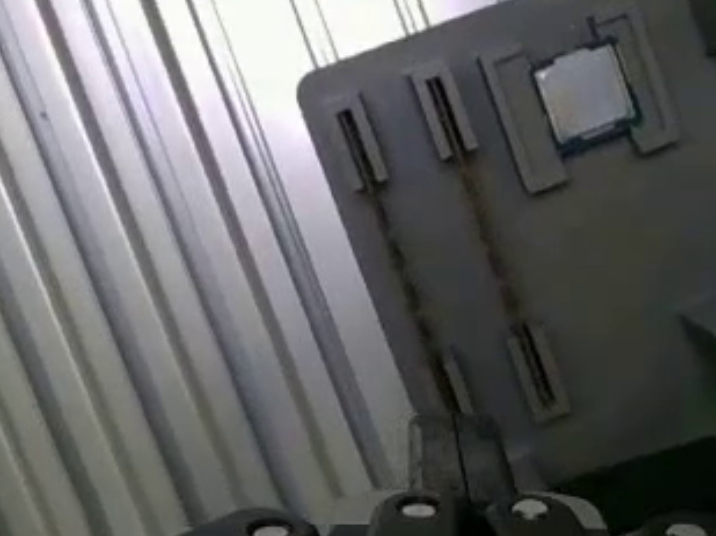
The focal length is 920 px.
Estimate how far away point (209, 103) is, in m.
0.368
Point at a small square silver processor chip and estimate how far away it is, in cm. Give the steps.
Location: (587, 93)
Edge pixels: (570, 51), (599, 134)
Apparent size = √((599 - 570)² + (134 - 51)²) = 88 px
True size ≈ 3.4 cm
Depth = focal length · true size / apparent size = 920 · 3.4 / 88 = 35.5 cm
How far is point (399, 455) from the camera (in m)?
0.380
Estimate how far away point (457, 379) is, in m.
0.356
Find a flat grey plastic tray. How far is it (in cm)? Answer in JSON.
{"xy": [640, 263], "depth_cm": 37.0}
